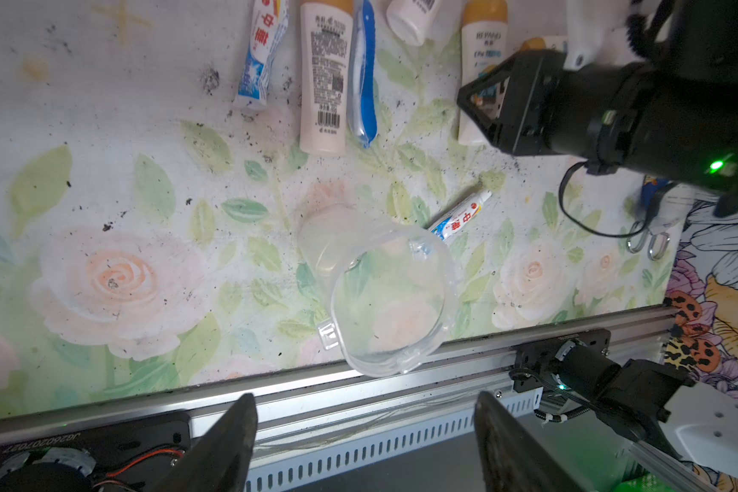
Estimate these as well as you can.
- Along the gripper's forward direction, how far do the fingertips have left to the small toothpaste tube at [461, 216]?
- approximately 22.8 centimetres
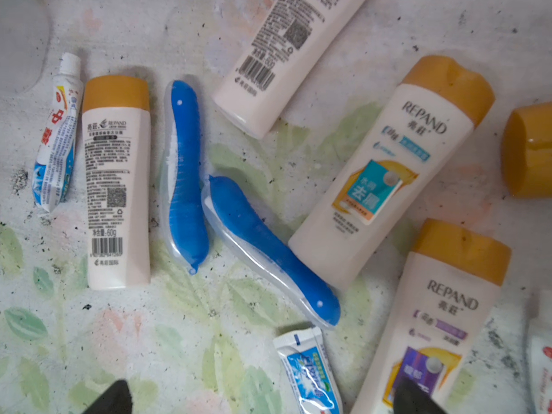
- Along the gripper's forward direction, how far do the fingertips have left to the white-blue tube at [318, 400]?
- approximately 4.8 centimetres
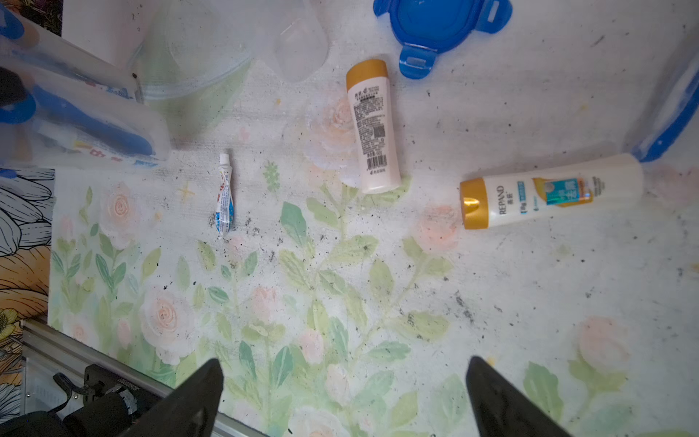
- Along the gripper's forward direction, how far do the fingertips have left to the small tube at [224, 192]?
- approximately 22.7 centimetres
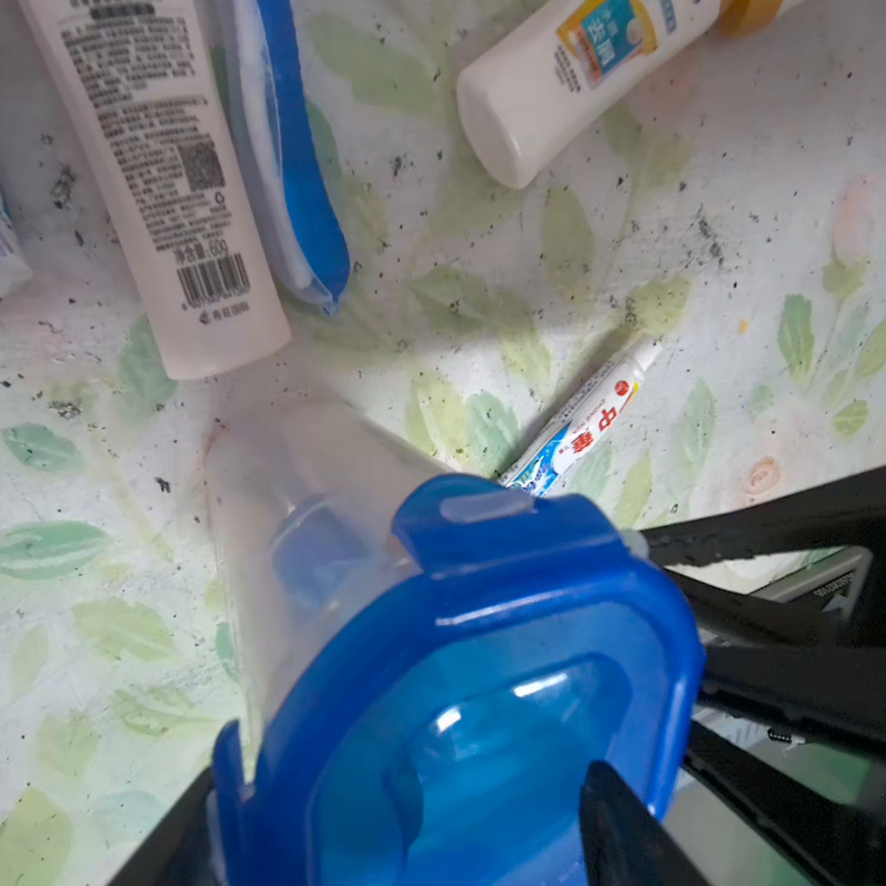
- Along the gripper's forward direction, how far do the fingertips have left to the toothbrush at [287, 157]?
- approximately 12.6 centimetres
